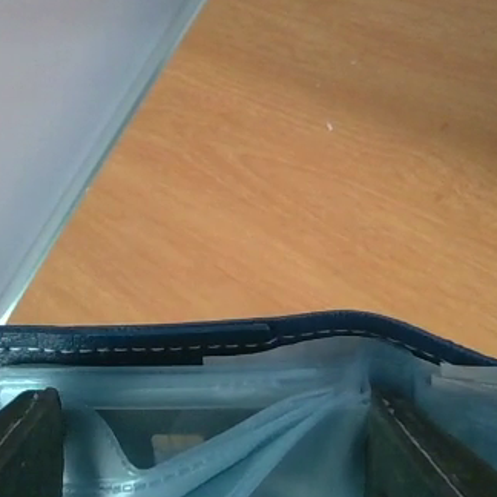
Q: How far off is the open holder at (258,335) from the hand's fingertips?
A: 0.016 meters.
Q: In the gripper's own coordinates, how far up or down is the tan chip at (175,444) from its approach axis?
A: Down: 0.005 meters.
Q: Please report the distance between the lens and the tan chip at (175,444).
A: 0.098 meters.
